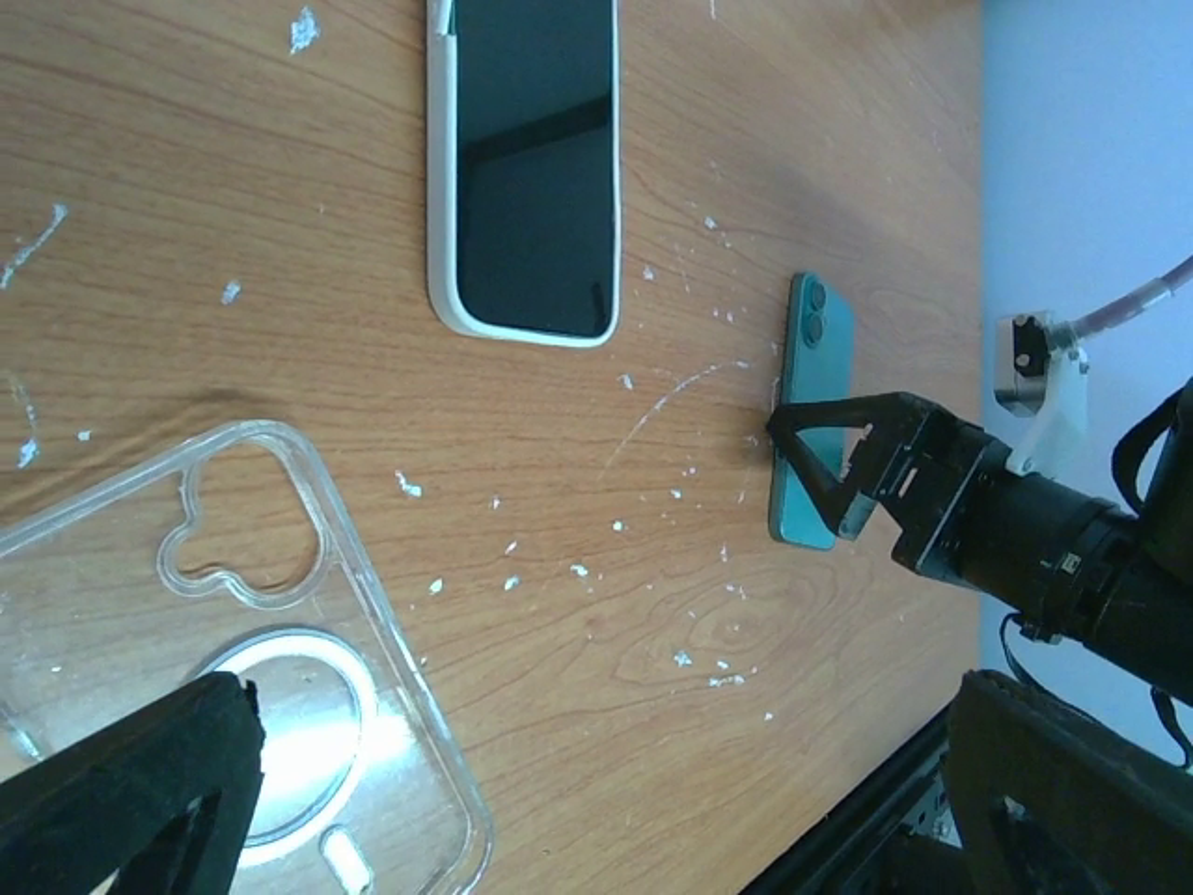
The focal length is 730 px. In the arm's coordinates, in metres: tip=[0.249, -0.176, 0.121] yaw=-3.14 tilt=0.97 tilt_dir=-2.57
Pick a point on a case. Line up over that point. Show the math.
Case: pixel (370, 806)
Spot straight below the gripper: (221, 611)
Gap right in the picture ≈ 0.040 m
Gap up in the picture ≈ -0.059 m
Picture right, in the arm's axes = (cos(yaw), sin(yaw)) = (cos(-3.14), sin(-3.14)) = (-1.000, -0.002)
Picture up, in the arm's axes = (-sin(yaw), cos(yaw)) = (0.002, -1.000)
Move = gap right × picture right + gap up × picture up = 0.040 × (-1.000, -0.002) + (-0.059) × (0.002, -1.000) = (-0.040, 0.059) m
Goal = tip + move = (0.249, -0.176) + (-0.040, 0.059) = (0.209, -0.117) m
Length of the move = √((-0.040)² + 0.059²) = 0.071 m
Already lined up (within 0.02 m)? 0.071 ≥ 0.02, so no
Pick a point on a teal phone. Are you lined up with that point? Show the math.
Teal phone: pixel (817, 355)
Spot straight below the gripper: (221, 611)
Gap right in the picture ≈ 0.305 m
Gap up in the picture ≈ 0.095 m
Picture right, in the arm's axes = (cos(yaw), sin(yaw)) = (cos(-3.14), sin(-3.14)) = (-1.000, -0.002)
Picture up, in the arm's axes = (-sin(yaw), cos(yaw)) = (0.002, -1.000)
Move = gap right × picture right + gap up × picture up = 0.305 × (-1.000, -0.002) + 0.095 × (0.002, -1.000) = (-0.305, -0.096) m
Goal = tip + move = (0.249, -0.176) + (-0.305, -0.096) = (-0.056, -0.272) m
Length of the move = √((-0.305)² + (-0.096)²) = 0.320 m
Lined up (within 0.02 m)? 0.320 ≥ 0.02, so no
